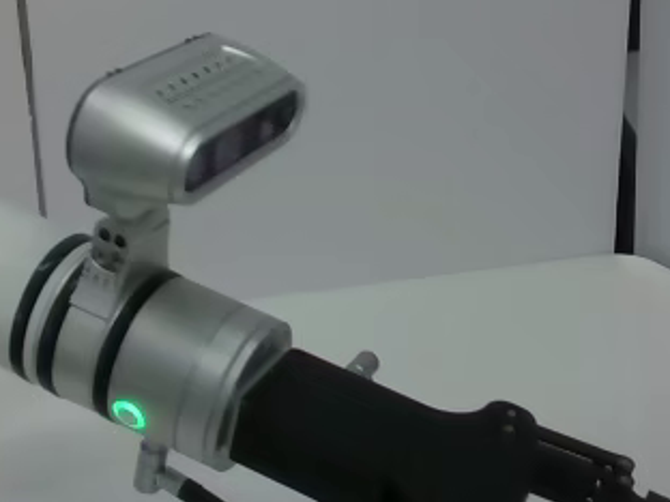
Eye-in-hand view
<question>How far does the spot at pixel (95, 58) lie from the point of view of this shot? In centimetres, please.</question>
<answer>Approximately 78.0 cm.</answer>
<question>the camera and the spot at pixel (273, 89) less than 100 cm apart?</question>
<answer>yes</answer>
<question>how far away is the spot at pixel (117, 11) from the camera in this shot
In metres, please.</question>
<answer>Around 0.775 m.</answer>
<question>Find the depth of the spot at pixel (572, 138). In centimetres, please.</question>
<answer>I'd say 90.9 cm.</answer>
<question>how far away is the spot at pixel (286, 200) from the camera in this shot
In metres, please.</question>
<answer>Estimated at 0.854 m.</answer>
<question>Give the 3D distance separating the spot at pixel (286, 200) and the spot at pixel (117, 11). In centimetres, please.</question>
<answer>Around 16.6 cm, point to point.</answer>
